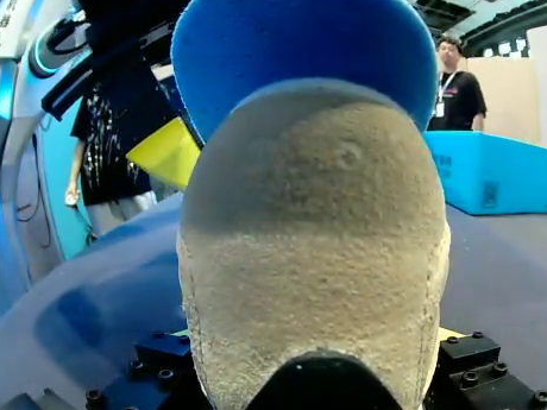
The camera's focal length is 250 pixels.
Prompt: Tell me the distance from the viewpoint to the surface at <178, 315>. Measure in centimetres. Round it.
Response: Roughly 17 centimetres from the viewpoint.

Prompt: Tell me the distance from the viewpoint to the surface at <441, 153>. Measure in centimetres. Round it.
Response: Roughly 41 centimetres from the viewpoint.

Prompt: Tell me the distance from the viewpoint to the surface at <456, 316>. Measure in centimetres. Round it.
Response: Roughly 12 centimetres from the viewpoint.

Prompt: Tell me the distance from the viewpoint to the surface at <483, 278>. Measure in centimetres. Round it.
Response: Roughly 16 centimetres from the viewpoint.

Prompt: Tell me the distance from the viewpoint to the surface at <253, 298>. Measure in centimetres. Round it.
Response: Roughly 5 centimetres from the viewpoint.

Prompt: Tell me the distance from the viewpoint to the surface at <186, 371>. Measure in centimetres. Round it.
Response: Roughly 6 centimetres from the viewpoint.

